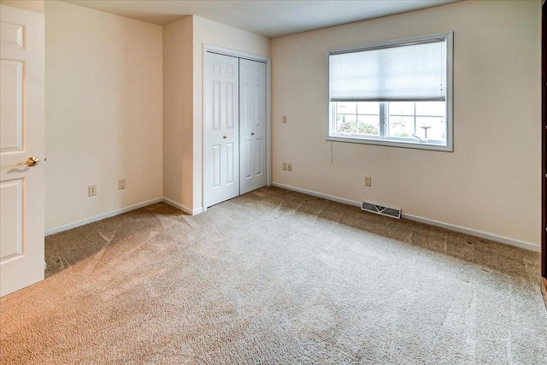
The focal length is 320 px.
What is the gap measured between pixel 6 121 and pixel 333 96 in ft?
11.4

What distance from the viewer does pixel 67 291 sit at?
226cm

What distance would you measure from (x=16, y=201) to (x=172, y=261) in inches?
46.3

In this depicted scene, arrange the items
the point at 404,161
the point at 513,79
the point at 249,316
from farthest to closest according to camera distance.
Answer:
the point at 404,161 > the point at 513,79 > the point at 249,316

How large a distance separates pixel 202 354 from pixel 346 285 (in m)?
1.15

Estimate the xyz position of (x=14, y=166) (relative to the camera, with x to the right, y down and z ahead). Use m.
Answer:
(-1.75, -0.11, 2.16)

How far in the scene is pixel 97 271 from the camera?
2.55 meters

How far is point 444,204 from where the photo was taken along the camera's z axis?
11.4 ft

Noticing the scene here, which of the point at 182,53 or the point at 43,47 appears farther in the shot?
the point at 182,53

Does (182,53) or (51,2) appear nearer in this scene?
(51,2)

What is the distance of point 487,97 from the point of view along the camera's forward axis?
307 cm

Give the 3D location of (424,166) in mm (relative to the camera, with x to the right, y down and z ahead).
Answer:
(1693, -182, 3600)

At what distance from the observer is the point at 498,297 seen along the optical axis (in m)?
2.21

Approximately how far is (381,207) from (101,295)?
313 cm

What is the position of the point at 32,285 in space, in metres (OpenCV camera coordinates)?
(-1.75, 0.74, 2.32)

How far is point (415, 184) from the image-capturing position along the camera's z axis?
3.69m

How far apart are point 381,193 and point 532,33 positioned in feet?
6.82

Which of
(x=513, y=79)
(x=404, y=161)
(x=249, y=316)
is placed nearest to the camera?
(x=249, y=316)

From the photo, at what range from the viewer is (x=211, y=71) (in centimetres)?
399

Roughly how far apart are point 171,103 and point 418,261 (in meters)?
3.32

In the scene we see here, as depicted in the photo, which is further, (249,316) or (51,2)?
(51,2)

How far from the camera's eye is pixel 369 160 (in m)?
4.05

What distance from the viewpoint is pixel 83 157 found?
3516mm
